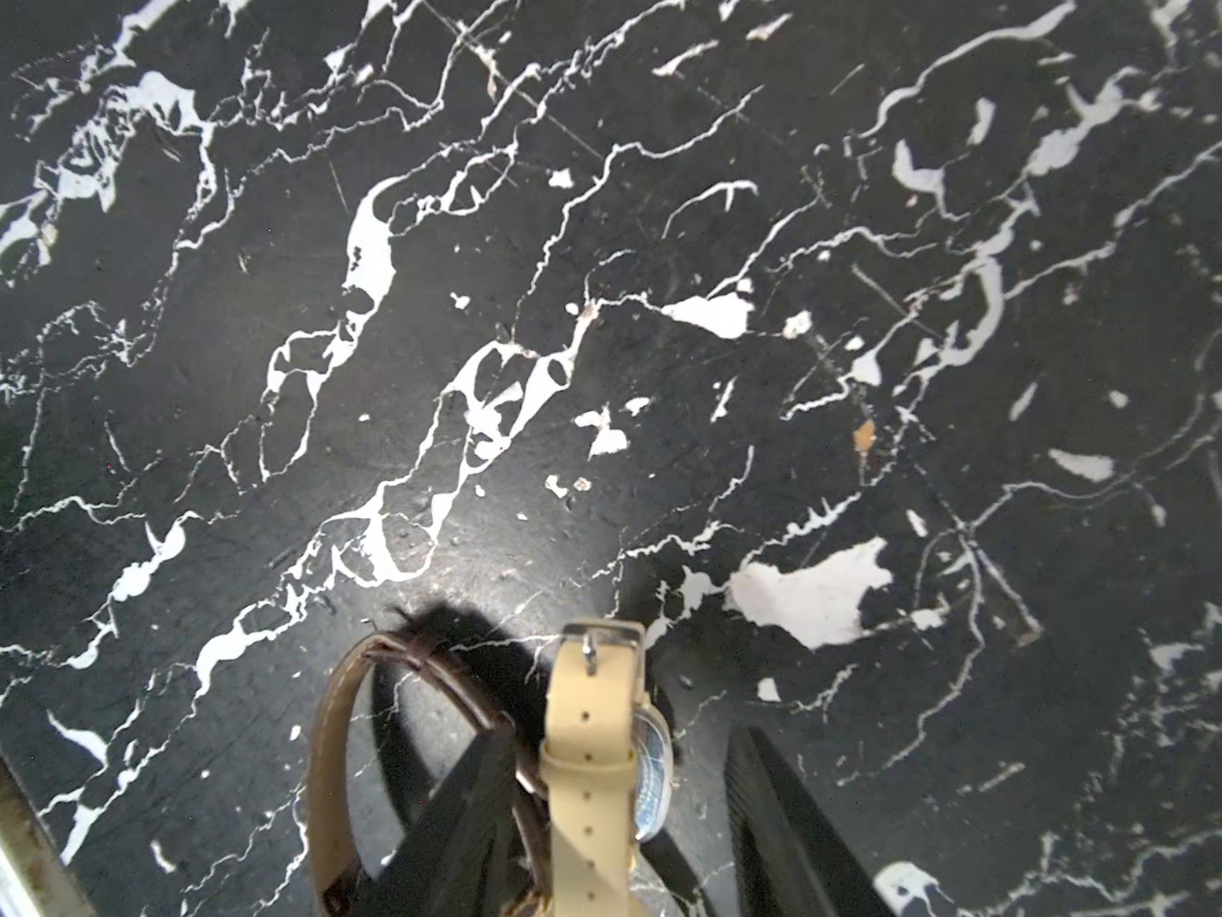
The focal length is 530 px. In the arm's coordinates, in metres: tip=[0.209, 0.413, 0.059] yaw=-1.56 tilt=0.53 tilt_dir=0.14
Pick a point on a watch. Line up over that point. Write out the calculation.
Watch: pixel (592, 792)
Spot straight below the gripper: (629, 753)
Gap right in the picture: about -0.006 m
Gap up in the picture: about -0.004 m
Picture right, in the arm's axes = (cos(yaw), sin(yaw)) = (cos(-1.56), sin(-1.56)) = (0.011, -1.000)
Picture up, in the arm's axes = (-sin(yaw), cos(yaw)) = (1.000, 0.011)
Move = gap right * picture right + gap up * picture up = -0.006 * (0.011, -1.000) + (-0.004) * (1.000, 0.011) = (-0.004, 0.006) m
Goal = tip + move = (0.209, 0.413) + (-0.004, 0.006) = (0.205, 0.419) m
Length of the move = sqrt((-0.004)^2 + 0.006^2) = 0.007 m
Already lined up (within 0.02 m)? 0.007 < 0.02, so yes
